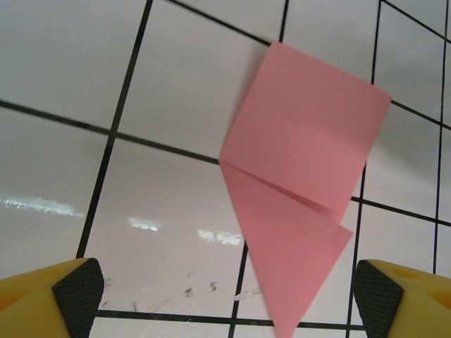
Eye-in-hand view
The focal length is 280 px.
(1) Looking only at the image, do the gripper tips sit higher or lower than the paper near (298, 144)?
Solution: lower
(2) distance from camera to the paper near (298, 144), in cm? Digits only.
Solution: 20.3
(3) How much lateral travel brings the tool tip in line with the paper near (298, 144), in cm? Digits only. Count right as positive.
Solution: 5.2
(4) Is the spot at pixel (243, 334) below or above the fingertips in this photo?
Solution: below
